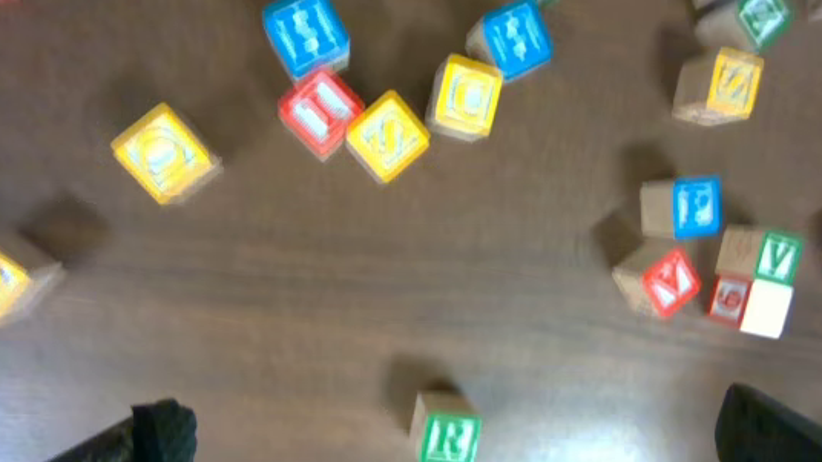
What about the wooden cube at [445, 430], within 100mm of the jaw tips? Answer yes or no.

No.

